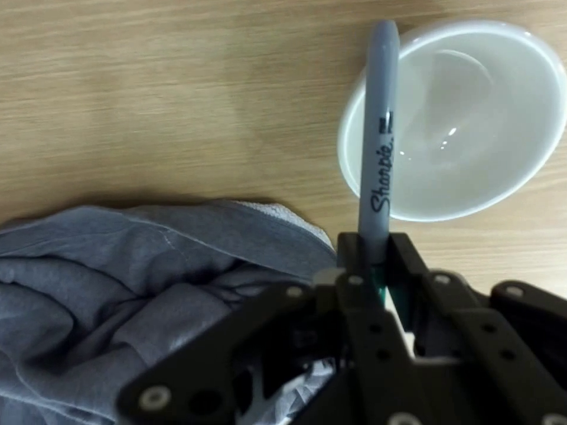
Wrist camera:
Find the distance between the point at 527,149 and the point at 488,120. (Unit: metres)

0.050 metres

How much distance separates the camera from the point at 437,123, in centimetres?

31.2 centimetres

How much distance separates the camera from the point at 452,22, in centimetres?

21.3 centimetres

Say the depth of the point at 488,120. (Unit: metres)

0.302 metres

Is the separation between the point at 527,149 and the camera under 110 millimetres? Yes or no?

no

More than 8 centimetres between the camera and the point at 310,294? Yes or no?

yes

